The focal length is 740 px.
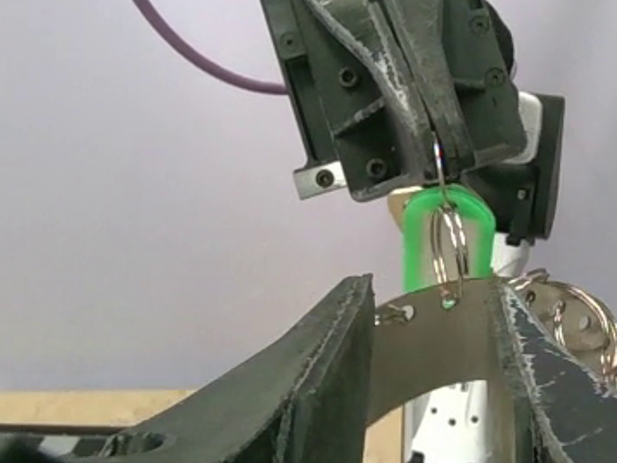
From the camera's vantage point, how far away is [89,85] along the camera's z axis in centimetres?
82.2

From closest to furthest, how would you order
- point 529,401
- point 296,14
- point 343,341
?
point 529,401
point 343,341
point 296,14

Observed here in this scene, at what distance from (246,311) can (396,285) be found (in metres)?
0.182

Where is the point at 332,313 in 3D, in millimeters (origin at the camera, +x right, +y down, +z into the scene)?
(5, 14, 127)

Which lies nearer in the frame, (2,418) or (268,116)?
(268,116)

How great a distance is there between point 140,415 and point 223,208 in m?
0.264

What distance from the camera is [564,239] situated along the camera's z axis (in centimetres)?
82.0

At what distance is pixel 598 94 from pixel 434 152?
641 mm

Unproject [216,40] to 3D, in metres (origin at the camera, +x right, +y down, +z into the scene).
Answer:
(-0.090, -0.195, 0.777)

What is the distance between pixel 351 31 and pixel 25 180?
752mm

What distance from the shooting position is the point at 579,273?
83.9 cm

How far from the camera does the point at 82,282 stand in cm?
93.8

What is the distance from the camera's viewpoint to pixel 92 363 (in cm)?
99.1

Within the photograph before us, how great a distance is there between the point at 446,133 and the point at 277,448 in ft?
0.312

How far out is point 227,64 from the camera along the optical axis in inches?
31.00

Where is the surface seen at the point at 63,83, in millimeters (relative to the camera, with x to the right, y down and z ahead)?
(-247, -155, 825)

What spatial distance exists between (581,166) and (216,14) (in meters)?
0.414

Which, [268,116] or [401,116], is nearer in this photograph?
[401,116]

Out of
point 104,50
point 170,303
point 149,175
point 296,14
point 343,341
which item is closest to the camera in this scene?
point 343,341

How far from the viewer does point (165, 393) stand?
3.152ft

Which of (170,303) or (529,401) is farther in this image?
(170,303)

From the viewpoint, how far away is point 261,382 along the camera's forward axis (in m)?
0.098

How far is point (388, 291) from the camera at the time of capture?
0.889m
